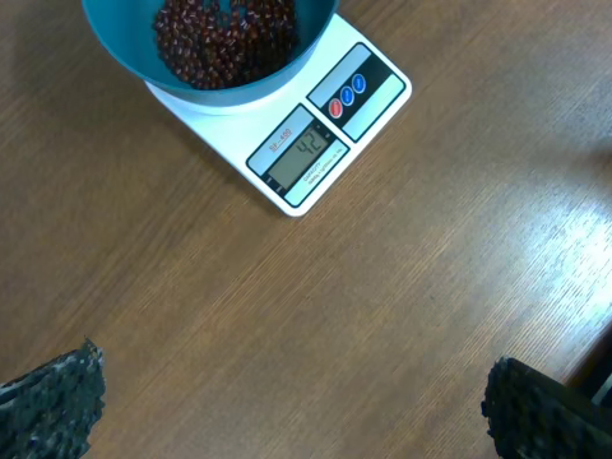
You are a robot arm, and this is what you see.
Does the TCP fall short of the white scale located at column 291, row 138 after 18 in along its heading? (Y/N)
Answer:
N
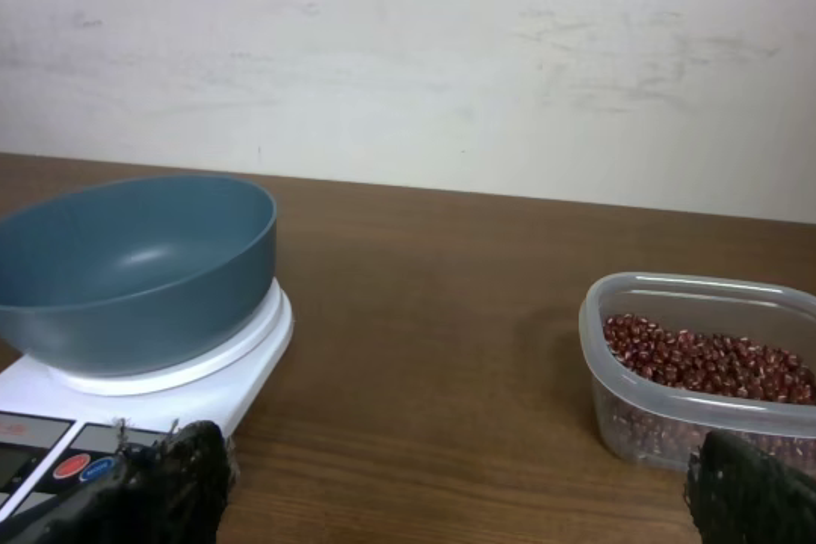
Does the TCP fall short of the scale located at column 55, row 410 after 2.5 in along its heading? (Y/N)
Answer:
Y
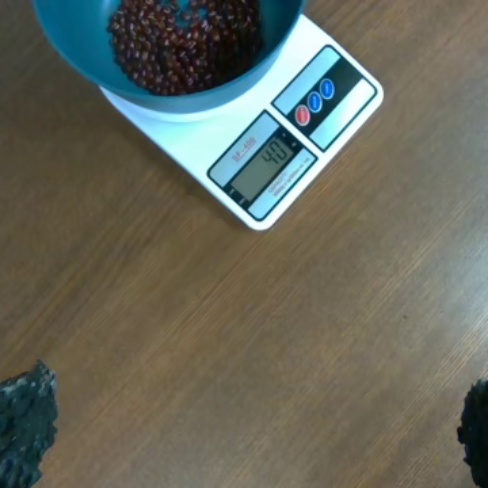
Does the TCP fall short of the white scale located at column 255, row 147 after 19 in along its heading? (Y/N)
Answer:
N
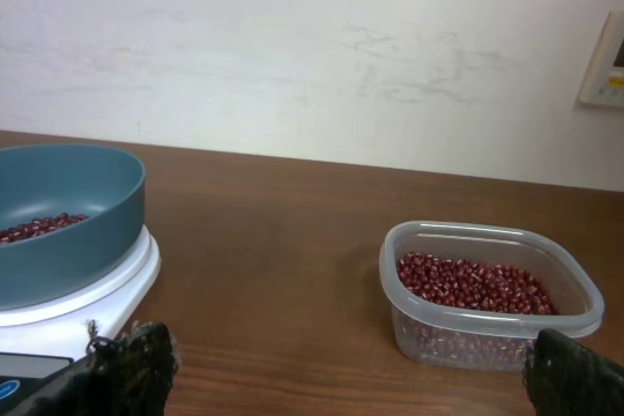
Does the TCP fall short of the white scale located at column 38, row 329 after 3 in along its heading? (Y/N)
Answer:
Y
